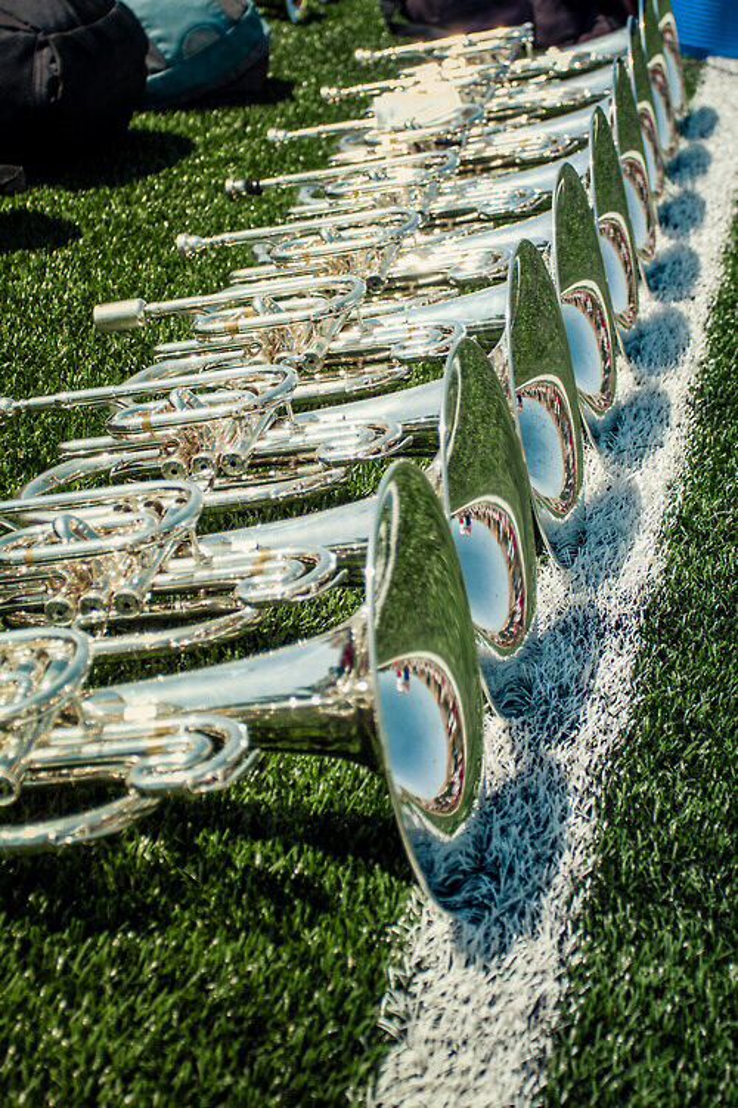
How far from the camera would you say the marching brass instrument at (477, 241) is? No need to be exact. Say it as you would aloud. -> One hundred seventy-nine centimetres.
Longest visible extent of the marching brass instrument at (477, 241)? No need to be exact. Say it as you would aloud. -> Fifty-three centimetres.
